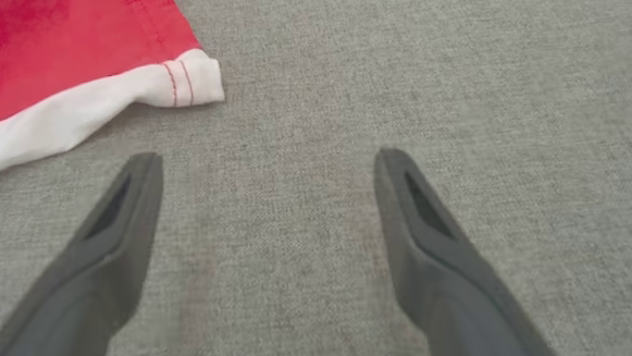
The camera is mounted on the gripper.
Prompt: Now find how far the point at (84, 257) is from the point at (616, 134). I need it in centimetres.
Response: 16.2 cm.

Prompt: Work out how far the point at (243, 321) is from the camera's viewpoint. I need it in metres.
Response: 0.138 m.

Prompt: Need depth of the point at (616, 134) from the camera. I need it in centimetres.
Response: 17.3 cm.

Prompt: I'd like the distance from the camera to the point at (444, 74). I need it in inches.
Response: 7.6 in.

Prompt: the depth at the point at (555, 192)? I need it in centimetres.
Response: 15.9 cm.

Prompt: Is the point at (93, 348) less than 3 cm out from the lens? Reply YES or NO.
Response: NO.

